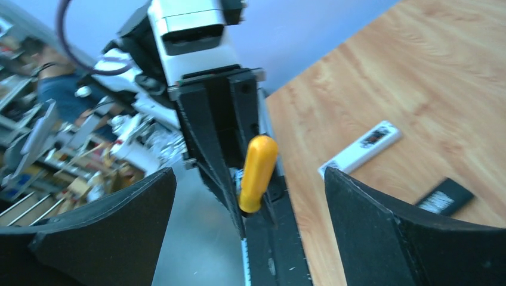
To bring the white remote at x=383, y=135 to the middle of the view, should the image content be dragged left or right?
(a) right
(b) left
=> b
Which direction, right or left, do you sweep the white remote to get it farther from the gripper, as the camera sees it?
(a) left
(b) right
=> b
